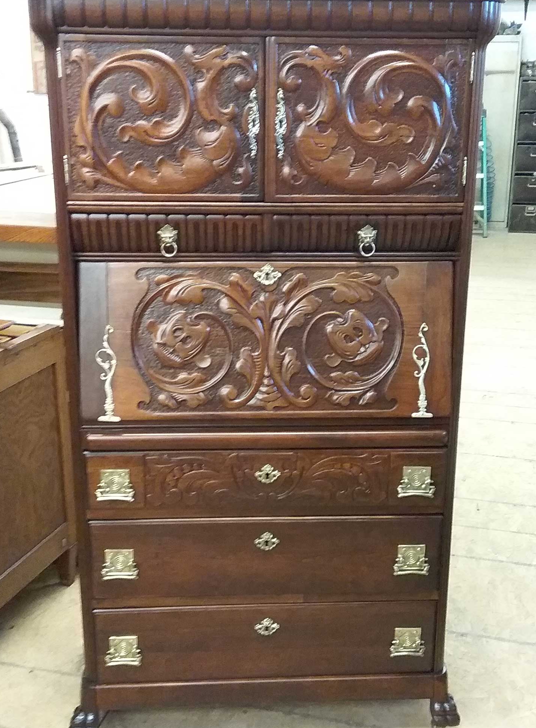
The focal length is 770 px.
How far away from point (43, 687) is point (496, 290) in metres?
4.15

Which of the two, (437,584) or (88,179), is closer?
(88,179)

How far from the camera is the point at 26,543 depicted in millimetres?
1913

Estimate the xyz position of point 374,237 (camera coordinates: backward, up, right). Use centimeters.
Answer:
(-134, 22, 19)

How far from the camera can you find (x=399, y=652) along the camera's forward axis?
1.57m

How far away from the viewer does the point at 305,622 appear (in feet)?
5.05

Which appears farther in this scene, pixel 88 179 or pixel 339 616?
pixel 339 616

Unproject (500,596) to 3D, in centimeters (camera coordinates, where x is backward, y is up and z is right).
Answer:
(-205, -62, 62)

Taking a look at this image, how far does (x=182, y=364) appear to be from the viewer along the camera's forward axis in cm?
138

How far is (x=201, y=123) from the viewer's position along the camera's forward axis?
1.26m

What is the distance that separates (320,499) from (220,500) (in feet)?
0.63

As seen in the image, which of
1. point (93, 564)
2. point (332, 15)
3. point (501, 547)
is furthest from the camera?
point (501, 547)

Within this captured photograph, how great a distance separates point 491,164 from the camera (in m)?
7.49

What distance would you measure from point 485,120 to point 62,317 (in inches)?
263

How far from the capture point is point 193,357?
1.38 metres

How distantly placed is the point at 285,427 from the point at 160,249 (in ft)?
1.31

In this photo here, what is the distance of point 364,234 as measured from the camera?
1331 mm

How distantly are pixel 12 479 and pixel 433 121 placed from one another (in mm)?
1245

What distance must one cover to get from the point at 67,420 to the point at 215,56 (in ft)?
3.58

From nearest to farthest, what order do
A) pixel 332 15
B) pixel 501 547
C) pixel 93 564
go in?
1. pixel 332 15
2. pixel 93 564
3. pixel 501 547

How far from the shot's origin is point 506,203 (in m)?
7.57

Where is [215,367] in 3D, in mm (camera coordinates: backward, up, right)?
(-1387, -6, -94)
